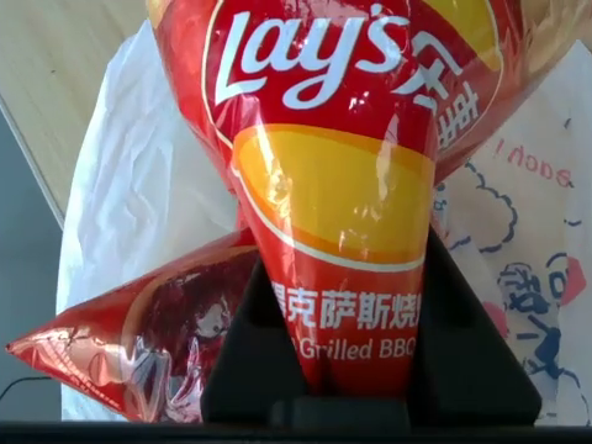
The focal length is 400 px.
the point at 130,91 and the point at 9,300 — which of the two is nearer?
the point at 130,91

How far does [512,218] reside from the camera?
25.9 cm

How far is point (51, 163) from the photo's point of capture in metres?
0.336

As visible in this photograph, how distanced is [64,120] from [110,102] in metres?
0.206

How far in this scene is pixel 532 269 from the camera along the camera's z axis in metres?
0.240

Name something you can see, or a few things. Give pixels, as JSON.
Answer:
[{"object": "shopping bag", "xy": [566, 247]}]

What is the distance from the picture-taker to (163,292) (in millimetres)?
98

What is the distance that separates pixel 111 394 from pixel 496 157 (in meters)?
0.263

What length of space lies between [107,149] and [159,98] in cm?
3.8

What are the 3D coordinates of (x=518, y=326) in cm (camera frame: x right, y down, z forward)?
(12.8, 6.0, 22.3)

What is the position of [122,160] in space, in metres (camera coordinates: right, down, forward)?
(-0.086, -0.031, 0.206)

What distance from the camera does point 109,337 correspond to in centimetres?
9.3

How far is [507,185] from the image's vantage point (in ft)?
0.864

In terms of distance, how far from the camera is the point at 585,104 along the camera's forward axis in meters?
0.167

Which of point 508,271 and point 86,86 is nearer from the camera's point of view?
point 508,271

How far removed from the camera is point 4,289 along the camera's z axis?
126.6 centimetres

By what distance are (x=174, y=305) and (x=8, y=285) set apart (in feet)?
4.793
